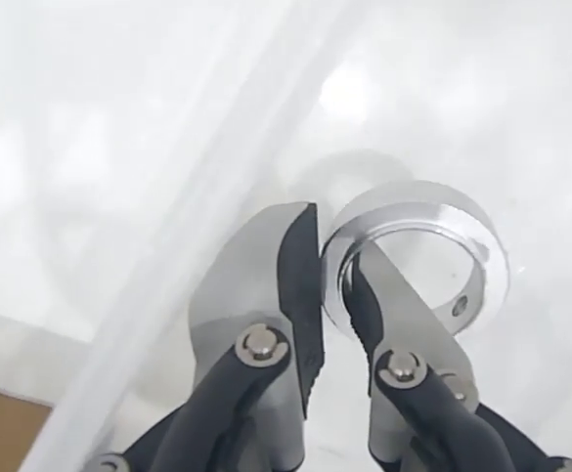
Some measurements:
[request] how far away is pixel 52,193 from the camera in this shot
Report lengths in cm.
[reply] 14.9 cm
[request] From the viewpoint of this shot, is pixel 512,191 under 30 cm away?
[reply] Yes
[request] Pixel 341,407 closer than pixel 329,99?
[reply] No
